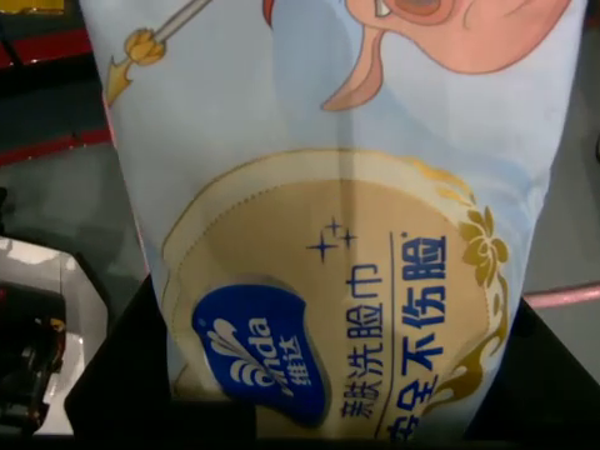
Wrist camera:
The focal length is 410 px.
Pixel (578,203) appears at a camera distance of 157.6 cm.
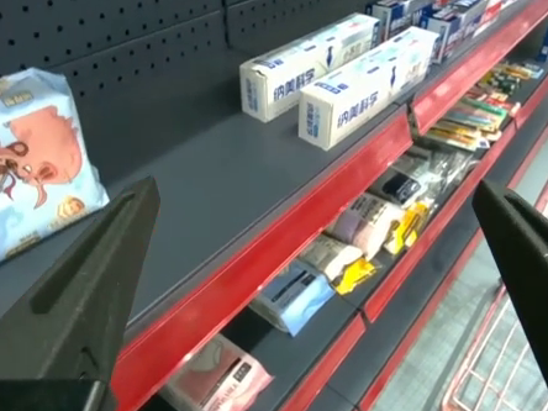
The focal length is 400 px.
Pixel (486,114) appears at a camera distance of 117.6 cm.
